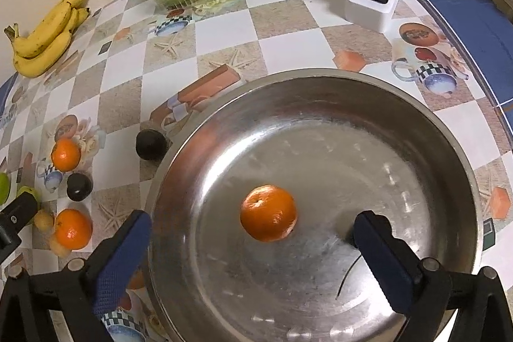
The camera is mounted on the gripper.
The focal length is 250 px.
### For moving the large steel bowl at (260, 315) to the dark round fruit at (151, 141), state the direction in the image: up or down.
Up

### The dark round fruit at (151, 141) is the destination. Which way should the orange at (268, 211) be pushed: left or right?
Left

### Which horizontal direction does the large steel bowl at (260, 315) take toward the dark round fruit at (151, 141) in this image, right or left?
Left

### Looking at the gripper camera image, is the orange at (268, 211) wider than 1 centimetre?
Yes

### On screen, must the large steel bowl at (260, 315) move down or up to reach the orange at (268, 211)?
Up

